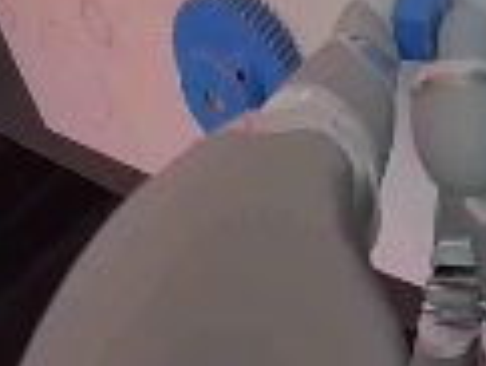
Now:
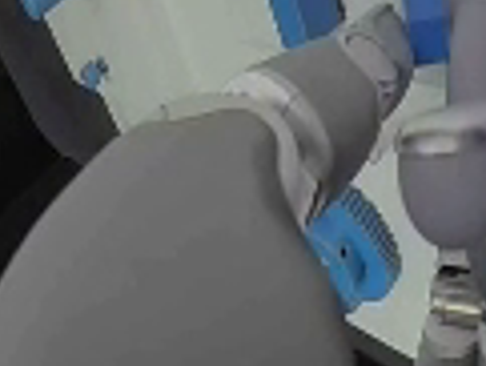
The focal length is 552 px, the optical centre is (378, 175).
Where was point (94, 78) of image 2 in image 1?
out of view
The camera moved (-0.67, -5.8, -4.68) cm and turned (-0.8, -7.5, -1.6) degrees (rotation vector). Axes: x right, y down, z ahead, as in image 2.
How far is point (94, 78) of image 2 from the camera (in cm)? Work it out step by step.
In image 1: out of view, so can't triangulate
Depth: about 30.3 cm
